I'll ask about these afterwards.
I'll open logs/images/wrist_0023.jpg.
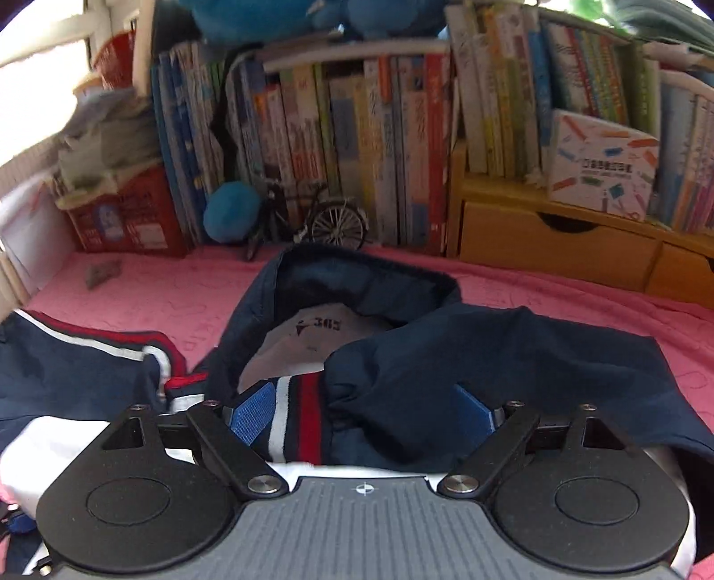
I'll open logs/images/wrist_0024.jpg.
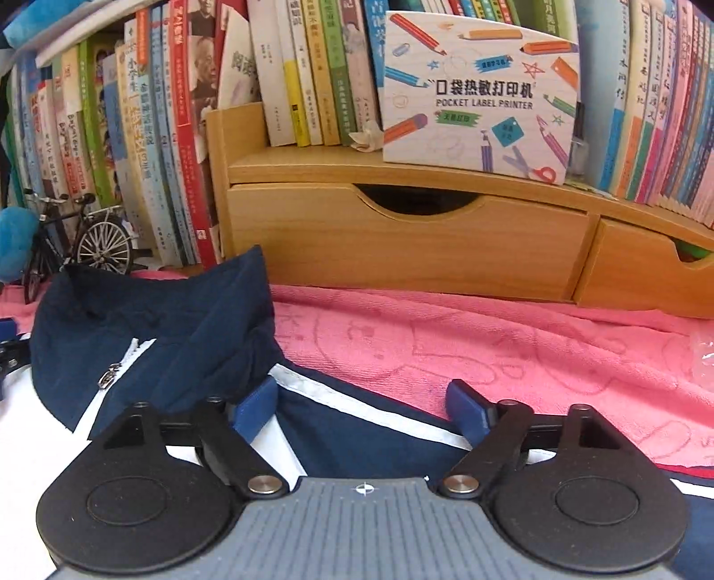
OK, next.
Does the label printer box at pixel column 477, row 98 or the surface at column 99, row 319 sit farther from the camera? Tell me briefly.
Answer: The surface at column 99, row 319, I'd say.
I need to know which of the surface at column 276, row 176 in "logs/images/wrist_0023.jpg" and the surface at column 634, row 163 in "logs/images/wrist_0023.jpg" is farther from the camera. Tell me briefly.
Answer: My answer is the surface at column 276, row 176 in "logs/images/wrist_0023.jpg".
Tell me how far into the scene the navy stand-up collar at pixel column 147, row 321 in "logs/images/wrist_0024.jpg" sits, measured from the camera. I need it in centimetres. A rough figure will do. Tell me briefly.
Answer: Its depth is about 17 centimeters.
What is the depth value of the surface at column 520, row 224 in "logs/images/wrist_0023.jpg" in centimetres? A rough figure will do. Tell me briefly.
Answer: About 30 centimeters.
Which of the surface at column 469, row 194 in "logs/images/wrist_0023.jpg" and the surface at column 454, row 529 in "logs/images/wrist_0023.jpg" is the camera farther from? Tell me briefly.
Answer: That would be the surface at column 469, row 194 in "logs/images/wrist_0023.jpg".
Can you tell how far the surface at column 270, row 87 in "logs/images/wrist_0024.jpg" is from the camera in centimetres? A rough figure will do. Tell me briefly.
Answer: It's about 20 centimeters away.
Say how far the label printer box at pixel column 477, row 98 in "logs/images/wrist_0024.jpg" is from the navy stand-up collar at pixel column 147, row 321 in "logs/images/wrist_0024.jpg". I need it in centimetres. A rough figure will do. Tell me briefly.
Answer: I get 23 centimeters.
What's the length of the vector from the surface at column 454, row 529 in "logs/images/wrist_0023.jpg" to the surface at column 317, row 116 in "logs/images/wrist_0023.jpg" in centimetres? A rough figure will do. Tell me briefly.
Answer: Close to 38 centimeters.
